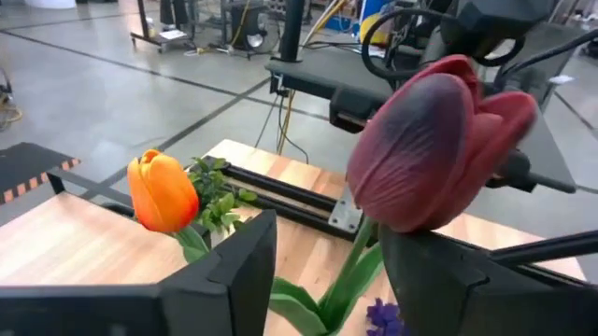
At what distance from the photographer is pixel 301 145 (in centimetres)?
231.5

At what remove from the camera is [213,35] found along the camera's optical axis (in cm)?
424.3

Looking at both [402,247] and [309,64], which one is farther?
[309,64]

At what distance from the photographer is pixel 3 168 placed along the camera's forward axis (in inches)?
70.27

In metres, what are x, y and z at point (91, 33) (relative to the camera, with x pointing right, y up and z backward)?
(-2.835, 1.856, -4.030)

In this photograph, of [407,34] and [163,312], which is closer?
[163,312]

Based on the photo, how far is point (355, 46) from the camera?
0.99 m

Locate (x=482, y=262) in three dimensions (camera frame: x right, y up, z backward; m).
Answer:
(0.041, -0.021, -0.067)

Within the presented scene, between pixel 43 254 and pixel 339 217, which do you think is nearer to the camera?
pixel 43 254

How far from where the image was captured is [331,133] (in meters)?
2.50

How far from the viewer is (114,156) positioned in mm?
2013

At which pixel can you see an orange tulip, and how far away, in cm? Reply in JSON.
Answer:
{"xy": [161, 190], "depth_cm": 15.3}

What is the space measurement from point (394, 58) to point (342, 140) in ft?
6.22

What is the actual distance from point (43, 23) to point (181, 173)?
5.54m

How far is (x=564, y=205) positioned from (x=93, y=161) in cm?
324.7

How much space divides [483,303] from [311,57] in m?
0.90

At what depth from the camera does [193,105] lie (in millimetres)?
2723

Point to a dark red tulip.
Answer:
(430, 140)

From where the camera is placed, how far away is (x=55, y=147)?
2010 mm
